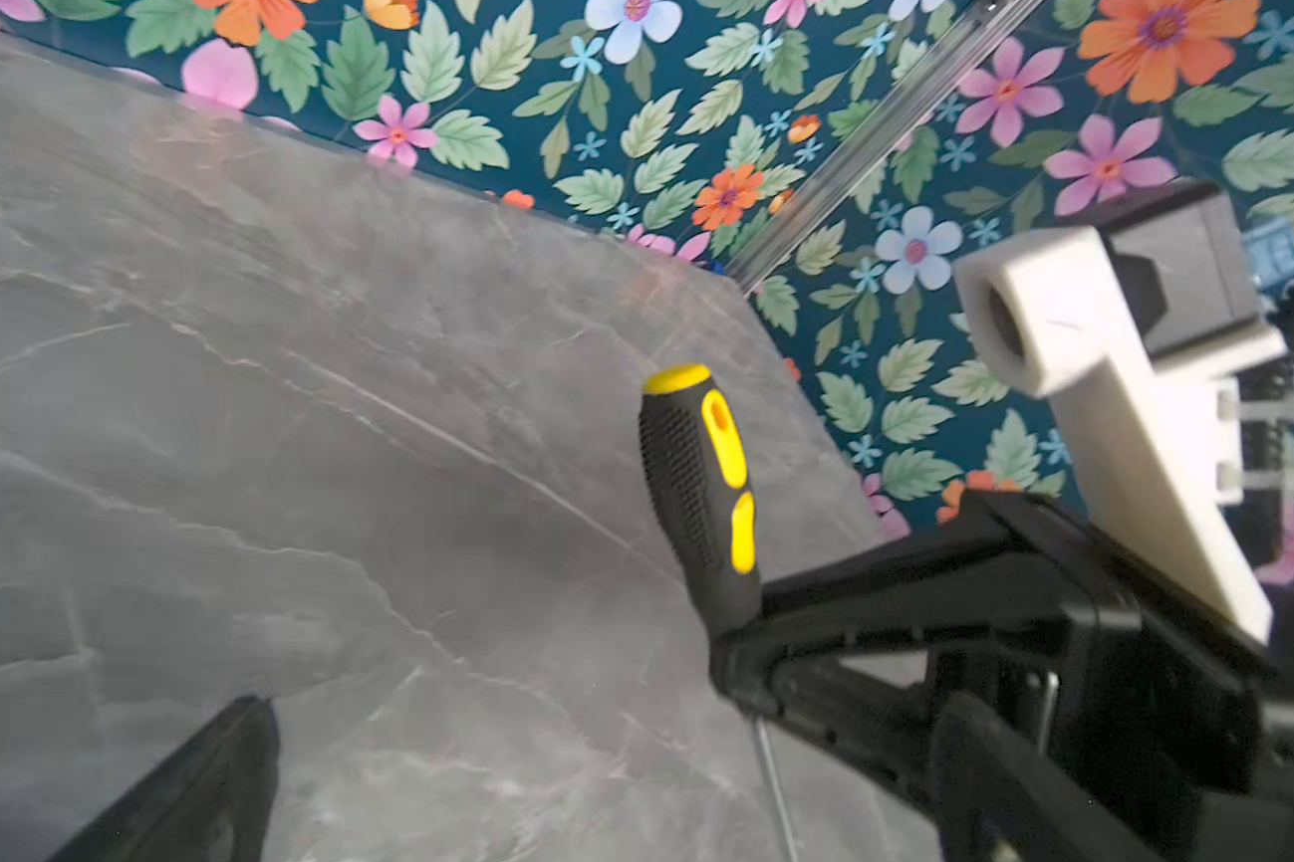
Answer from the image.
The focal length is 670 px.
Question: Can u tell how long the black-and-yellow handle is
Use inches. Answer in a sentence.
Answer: The length of the black-and-yellow handle is about 2.5 in.

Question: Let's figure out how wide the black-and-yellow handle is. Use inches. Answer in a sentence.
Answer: The black-and-yellow handle has a width of 0.9 in.

